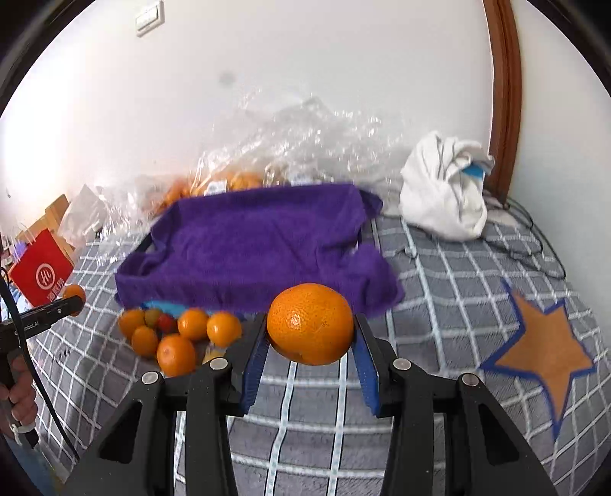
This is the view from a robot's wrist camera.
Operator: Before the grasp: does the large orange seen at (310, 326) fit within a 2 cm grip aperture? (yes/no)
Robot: No.
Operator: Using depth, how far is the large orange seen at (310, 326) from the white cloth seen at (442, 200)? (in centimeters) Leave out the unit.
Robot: 24.3
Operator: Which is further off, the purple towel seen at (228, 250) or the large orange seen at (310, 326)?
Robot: purple towel
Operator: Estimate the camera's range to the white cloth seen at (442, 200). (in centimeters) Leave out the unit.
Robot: 24.9
